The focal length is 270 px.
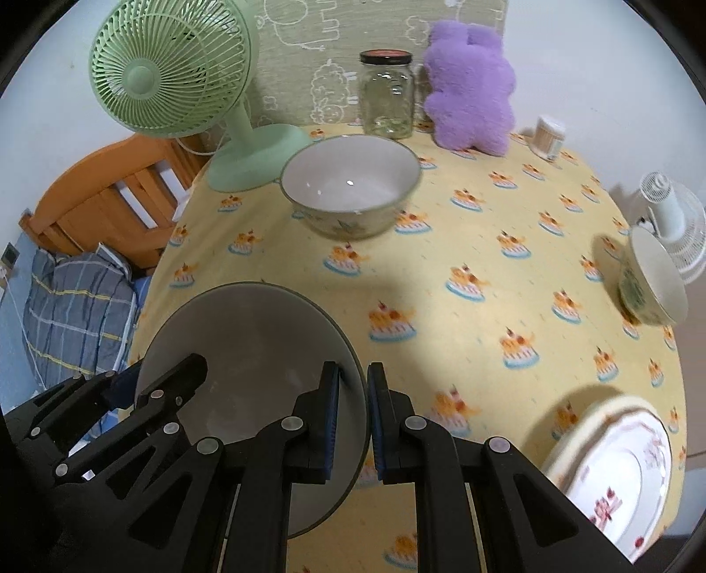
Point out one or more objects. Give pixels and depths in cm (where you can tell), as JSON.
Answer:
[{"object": "round table", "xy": [486, 247], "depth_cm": 24.9}, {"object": "small container", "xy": [550, 137], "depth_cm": 29.2}, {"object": "smaller patterned bowl", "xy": [653, 282]}, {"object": "white fan", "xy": [675, 229]}, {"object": "glass jar", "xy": [387, 95]}, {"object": "white bowl", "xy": [349, 185], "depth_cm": 26.4}]

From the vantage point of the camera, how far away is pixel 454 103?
0.276 meters

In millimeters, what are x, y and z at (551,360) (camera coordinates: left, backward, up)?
(-177, -189, -51)

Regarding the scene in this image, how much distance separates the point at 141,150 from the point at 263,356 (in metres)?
0.547

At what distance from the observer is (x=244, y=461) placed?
0.064 m

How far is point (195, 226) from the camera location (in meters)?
0.299

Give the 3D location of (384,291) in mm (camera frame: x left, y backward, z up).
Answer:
(-29, -235, 10)

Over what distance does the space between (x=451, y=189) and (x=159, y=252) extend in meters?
0.795

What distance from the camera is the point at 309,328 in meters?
0.126

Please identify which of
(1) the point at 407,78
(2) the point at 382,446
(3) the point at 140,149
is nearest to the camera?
(2) the point at 382,446

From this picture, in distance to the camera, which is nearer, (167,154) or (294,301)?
(294,301)

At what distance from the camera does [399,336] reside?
215 millimetres

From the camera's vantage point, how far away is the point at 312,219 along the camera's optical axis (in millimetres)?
215

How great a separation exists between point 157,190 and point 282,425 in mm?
646

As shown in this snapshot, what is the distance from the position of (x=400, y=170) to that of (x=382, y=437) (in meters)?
0.232

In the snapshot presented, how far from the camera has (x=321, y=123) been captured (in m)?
0.405

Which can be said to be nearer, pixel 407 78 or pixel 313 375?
pixel 313 375

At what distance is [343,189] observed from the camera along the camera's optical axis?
0.865 ft
